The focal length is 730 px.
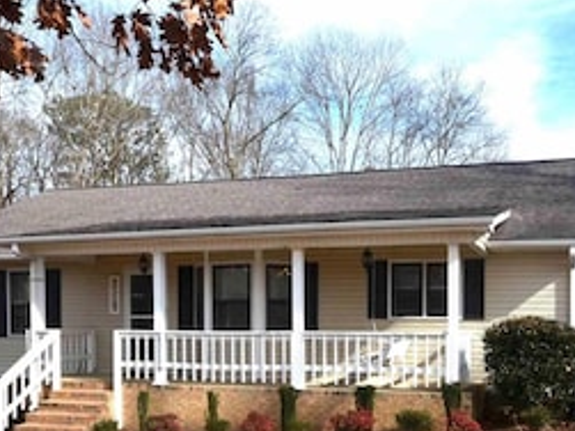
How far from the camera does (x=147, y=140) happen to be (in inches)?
1403

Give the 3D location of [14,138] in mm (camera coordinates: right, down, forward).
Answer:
(-12343, -3281, 36395)

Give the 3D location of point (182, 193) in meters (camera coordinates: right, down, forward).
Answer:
(-2.48, -0.44, 18.44)

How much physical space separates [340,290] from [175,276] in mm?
3489

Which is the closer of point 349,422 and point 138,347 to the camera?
point 349,422

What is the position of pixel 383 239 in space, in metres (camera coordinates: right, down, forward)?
(1.55, 0.40, 11.62)

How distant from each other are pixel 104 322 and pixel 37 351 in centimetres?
269

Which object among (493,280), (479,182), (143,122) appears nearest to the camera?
(493,280)

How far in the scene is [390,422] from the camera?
10983 mm

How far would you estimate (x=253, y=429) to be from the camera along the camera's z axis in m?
11.3

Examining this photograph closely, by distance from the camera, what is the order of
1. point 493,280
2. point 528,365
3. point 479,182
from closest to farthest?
point 528,365
point 493,280
point 479,182

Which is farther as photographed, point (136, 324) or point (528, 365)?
point (136, 324)

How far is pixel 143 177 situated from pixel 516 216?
80.9 ft

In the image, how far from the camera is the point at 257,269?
1317cm

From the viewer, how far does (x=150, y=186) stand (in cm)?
1987

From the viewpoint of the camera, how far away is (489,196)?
14.5m

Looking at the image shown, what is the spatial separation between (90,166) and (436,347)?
2544cm

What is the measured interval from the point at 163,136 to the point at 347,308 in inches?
939

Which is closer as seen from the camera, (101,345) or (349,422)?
(349,422)

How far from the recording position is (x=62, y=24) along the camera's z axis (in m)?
4.77

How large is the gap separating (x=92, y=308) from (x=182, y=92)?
2156cm

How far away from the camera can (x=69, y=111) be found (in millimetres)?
34661

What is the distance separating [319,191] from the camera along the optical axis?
16.5 m
